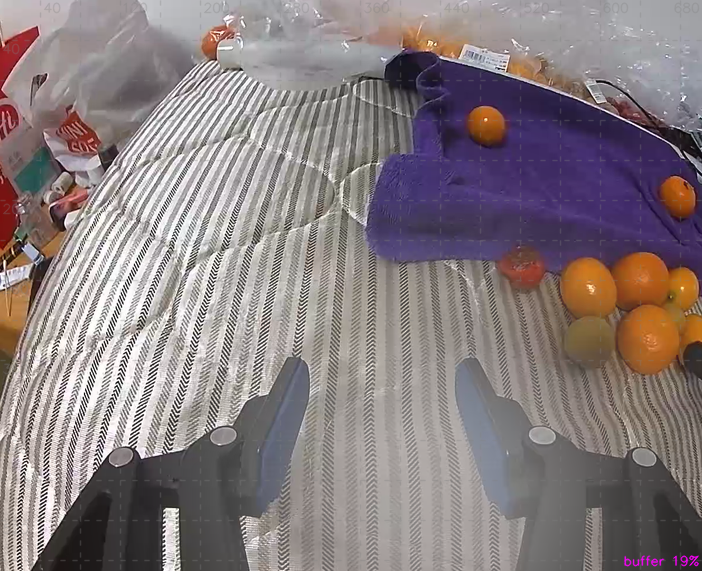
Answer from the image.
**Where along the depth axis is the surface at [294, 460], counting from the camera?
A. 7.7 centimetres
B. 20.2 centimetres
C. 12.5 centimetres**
C

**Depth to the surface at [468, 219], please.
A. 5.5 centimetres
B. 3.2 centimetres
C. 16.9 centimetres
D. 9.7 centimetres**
C

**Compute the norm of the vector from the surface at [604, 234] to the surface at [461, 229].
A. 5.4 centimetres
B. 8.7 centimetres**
B

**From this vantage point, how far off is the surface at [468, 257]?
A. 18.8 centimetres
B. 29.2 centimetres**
A

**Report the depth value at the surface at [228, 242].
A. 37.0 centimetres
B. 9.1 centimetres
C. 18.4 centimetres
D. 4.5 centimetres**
C

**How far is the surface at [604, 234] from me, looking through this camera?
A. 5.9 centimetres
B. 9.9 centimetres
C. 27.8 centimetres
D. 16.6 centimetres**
D

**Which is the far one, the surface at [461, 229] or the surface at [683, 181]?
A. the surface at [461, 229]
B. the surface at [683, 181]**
B

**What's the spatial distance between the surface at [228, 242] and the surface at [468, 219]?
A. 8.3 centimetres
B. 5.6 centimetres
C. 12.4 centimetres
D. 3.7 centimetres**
C

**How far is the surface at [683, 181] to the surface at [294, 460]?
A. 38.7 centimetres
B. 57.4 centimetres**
A

